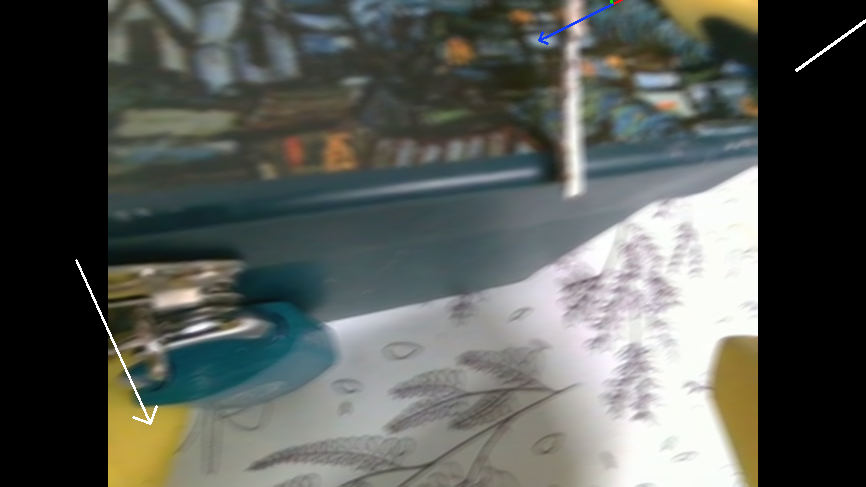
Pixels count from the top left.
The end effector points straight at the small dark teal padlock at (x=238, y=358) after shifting 1.2 in to the left and 0.6 in up.
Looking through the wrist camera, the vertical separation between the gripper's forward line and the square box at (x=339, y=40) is 2.4 in up.
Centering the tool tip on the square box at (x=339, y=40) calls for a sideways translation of 0.5 in to the left.
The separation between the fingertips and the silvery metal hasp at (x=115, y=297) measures 2.2 in.
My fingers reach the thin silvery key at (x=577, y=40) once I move 0.5 in to the right, 2.3 in up and 0.3 in back.
